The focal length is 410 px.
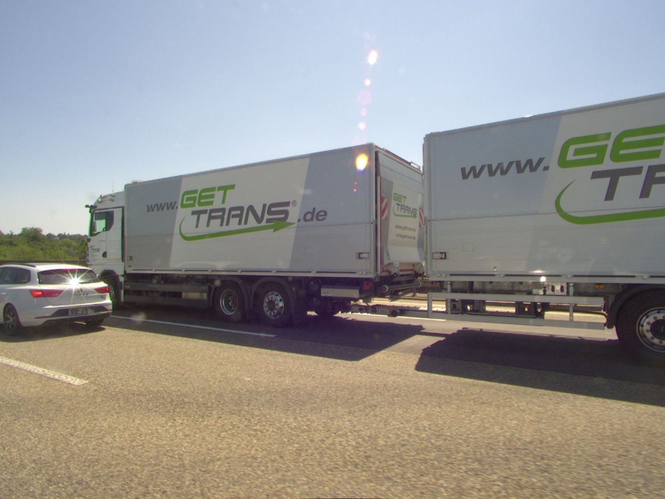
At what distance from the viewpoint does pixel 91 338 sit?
7.88 metres

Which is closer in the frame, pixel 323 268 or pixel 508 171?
pixel 508 171

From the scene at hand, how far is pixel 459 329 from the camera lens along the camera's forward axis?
8813 mm

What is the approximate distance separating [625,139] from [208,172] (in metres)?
8.52

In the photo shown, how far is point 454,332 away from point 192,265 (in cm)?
660

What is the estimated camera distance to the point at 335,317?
10855 mm

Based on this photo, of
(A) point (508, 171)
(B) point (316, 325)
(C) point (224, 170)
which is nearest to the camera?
(A) point (508, 171)

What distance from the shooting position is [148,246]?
11555mm

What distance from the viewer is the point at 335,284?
29.8 feet

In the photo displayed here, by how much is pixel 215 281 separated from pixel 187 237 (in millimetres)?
1365

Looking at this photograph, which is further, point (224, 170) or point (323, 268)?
point (224, 170)

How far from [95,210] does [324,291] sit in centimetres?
895

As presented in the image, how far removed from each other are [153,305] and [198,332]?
5.67 m

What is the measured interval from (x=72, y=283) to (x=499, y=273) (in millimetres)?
8326

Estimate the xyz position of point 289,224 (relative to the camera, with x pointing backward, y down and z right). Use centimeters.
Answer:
(-889, -52, -92)

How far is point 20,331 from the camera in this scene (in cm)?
834

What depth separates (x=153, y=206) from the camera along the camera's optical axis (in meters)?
11.4

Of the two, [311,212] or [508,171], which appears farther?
[311,212]

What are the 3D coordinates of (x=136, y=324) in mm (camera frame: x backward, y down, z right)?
(-9684, 1702, -4604)

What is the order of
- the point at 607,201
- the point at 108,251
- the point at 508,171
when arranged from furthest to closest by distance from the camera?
the point at 108,251 > the point at 508,171 > the point at 607,201

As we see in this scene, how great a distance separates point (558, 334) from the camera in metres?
8.24

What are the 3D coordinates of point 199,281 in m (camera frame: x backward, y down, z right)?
(-11.00, 0.82, -3.57)

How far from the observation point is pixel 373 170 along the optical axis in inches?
307
